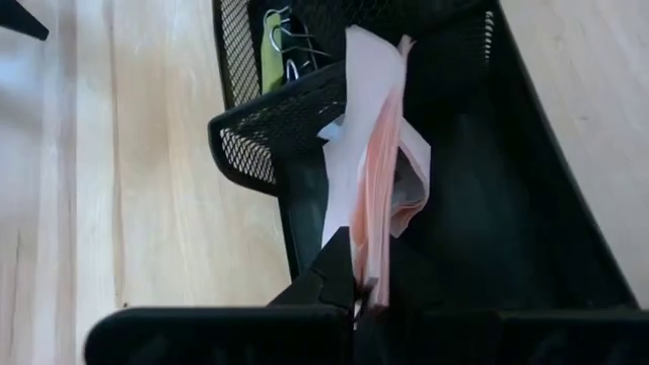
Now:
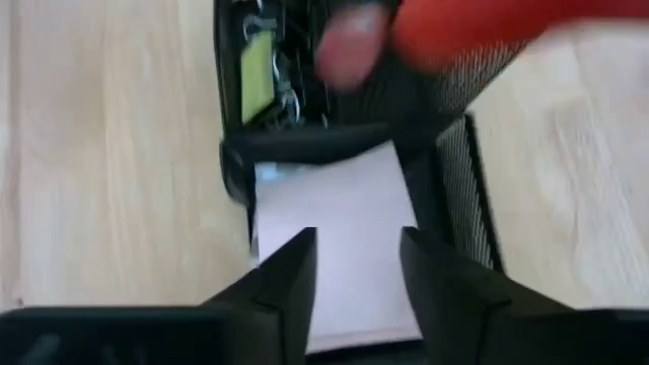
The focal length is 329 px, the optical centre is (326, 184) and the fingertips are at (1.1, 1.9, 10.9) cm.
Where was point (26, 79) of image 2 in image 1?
[121, 123]
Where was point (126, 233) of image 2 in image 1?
[189, 238]
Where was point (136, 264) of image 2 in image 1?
[199, 265]
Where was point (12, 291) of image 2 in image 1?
[121, 295]
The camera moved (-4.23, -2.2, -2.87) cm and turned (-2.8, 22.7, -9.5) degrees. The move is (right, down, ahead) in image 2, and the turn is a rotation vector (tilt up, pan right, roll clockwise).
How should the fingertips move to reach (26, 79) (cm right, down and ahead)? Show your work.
Same point in image 1: (121, 123)
Lens distortion: small
With the camera's turn undone = (121, 123) rotated by (2.8, -22.7, 9.5) degrees = (-119, 11)
Shift in x = -119 − 26 = -145 px
Pixels from centre = -119 − 326 = -445 px
Depth = (focal length × move right − pixels from centre × move ahead) ÷ shift = (329 × (-4.23) − (-445) × (-2.87)) ÷ (-145) = (-1391.67 − 1277.15) ÷ (-145) = -2668.82 ÷ (-145) = 18.4 cm
Right of the camera = (x − centre x) × depth ÷ focal length = (26 − 326) × 18.4 ÷ 329 = -16.8 cm
Down from the camera = (y − centre y) × depth ÷ focal length = (79 − 184) × 18.4 ÷ 329 = -5.9 cm
Offset = (right, down, depth) − fingertips = (-16.8, -5.9, 18.4) − (1.1, 1.9, 10.9) = (-17.9, -7.8, 7.5) cm
Between the fingers? no
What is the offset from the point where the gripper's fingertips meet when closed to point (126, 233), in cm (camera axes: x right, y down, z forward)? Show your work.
Same point in image 1: (189, 238)
Lens distortion: small
With the camera's turn undone = (189, 238) rotated by (2.8, -22.7, 9.5) degrees = (-13, 192)
Shift in x = -13 − 126 = -139 px
Pixels from centre = -13 − 326 = -339 px
Depth = (focal length × move right − pixels from centre × move ahead) ÷ shift = (329 × (-4.23) − (-339) × (-2.87)) ÷ (-139) = (-1391.67 − 972.93) ÷ (-139) = -2364.6 ÷ (-139) = 17.0 cm
Right of the camera = (x − centre x) × depth ÷ focal length = (126 − 326) × 17.0 ÷ 329 = -10.3 cm
Down from the camera = (y − centre y) × depth ÷ focal length = (233 − 184) × 17.0 ÷ 329 = 2.5 cm
Offset = (right, down, depth) − fingertips = (-10.3, 2.5, 17.0) − (1.1, 1.9, 10.9) = (-11.4, 0.6, 6.1) cm
Between the fingers? no
